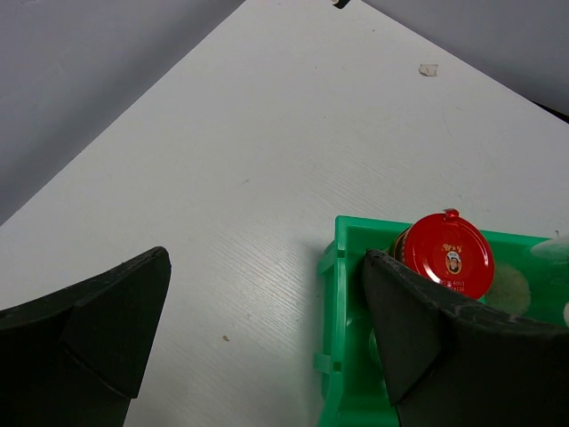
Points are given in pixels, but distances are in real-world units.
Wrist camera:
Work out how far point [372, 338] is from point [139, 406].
Somewhere around 22.4 cm.
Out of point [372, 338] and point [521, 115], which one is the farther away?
The farther one is point [521, 115].
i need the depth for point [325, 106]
44.3 cm from the camera.
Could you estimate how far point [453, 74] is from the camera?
48.6 cm from the camera.
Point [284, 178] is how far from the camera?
I'd say 40.2 cm.
